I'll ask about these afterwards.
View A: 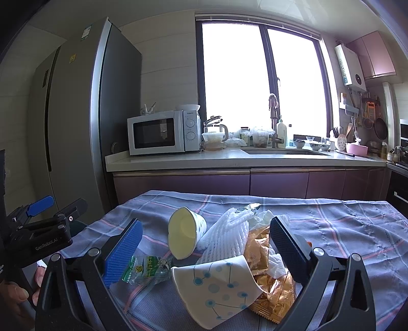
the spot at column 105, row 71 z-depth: 61.8 cm
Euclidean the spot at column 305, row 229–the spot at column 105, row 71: 113.2 cm
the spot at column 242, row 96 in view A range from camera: 124.7 cm
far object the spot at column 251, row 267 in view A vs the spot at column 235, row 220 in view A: the spot at column 235, row 220 in view A
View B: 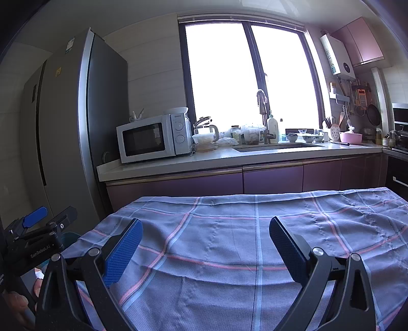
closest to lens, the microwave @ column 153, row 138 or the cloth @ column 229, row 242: the cloth
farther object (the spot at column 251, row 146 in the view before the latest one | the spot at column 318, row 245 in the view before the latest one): the spot at column 251, row 146 in the view before the latest one
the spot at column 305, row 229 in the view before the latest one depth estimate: 28.5 cm
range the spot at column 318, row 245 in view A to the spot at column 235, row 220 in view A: 19.5 cm
